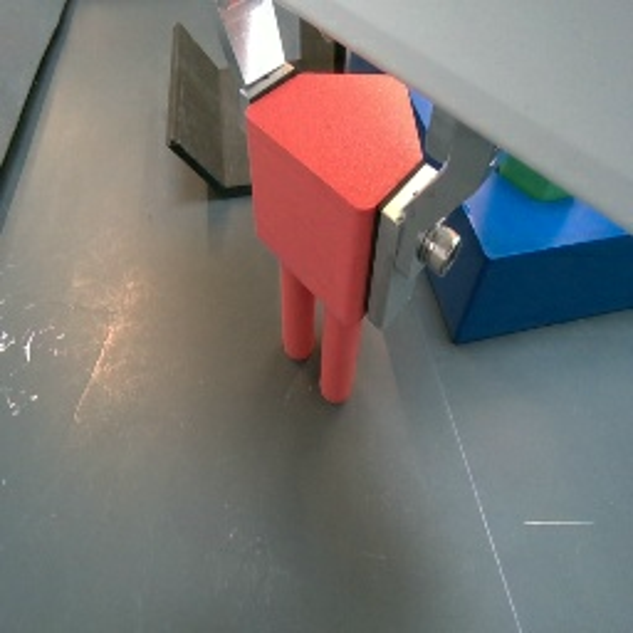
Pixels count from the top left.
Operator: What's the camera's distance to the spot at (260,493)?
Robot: 166mm
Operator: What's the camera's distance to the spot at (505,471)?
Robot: 171mm
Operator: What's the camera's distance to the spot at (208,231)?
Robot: 241mm
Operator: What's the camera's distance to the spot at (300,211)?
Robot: 129mm
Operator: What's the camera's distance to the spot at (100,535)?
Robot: 158mm
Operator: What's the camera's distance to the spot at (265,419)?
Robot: 182mm
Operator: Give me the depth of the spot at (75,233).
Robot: 239mm
